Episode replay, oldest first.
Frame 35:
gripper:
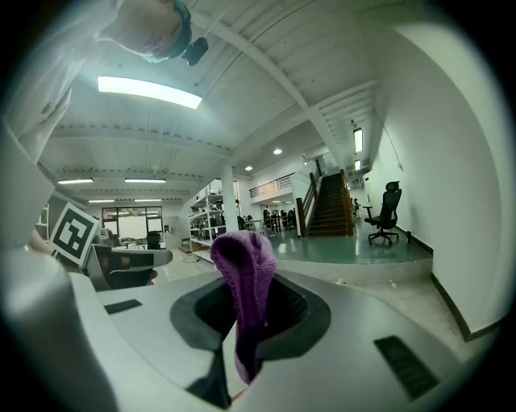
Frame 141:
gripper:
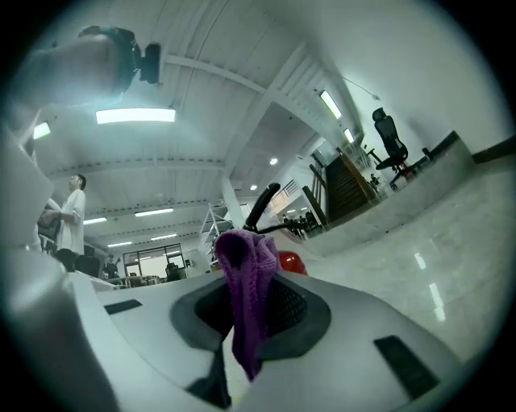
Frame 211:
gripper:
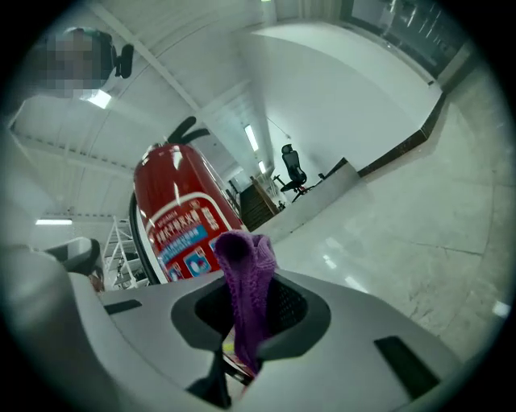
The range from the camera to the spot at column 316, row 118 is 1.30m.
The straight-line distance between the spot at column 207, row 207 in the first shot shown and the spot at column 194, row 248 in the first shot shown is 2.28m.
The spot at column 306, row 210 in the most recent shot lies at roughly 1.43m from the camera.
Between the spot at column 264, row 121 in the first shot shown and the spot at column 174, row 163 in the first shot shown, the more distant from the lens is the spot at column 174, row 163 in the first shot shown.
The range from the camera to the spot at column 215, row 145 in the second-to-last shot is 2.55m.
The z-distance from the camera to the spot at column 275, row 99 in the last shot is 1.72m.
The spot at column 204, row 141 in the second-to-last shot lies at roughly 2.35m from the camera.
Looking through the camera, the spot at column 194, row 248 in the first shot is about 4.17m away.
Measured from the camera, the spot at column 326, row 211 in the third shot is 1.18m away.
